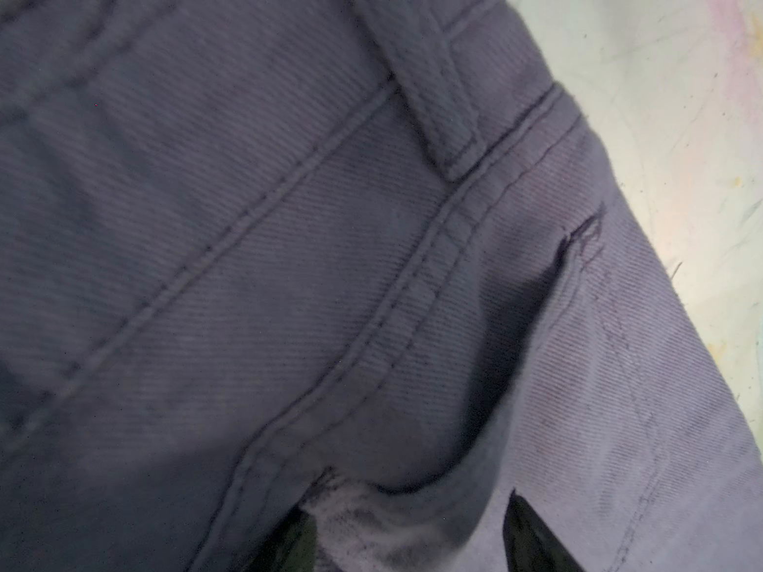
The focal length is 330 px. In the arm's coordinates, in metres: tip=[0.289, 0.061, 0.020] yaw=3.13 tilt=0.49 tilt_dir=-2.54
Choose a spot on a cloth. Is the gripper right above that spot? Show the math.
Cloth: pixel (311, 283)
Spot straight below the gripper: (410, 485)
Gap right in the image ≈ -0.024 m
Gap up in the image ≈ 0.058 m
Image right, in the arm's axes = (cos(yaw), sin(yaw)) = (cos(3.13), sin(3.13)) = (-1.000, 0.012)
Image up, in the arm's axes = (-sin(yaw), cos(yaw)) = (-0.012, -1.000)
Move = gap right × image right + gap up × image up = -0.024 × (-1.000, 0.012) + 0.058 × (-0.012, -1.000) = (0.023, -0.058) m
Goal = tip + move = (0.289, 0.061) + (0.023, -0.058) = (0.312, 0.003) m
Distance to move = √(0.023² + (-0.058)²) = 0.062 m
Lined up (within 0.02 m)? 0.062 ≥ 0.02, so no
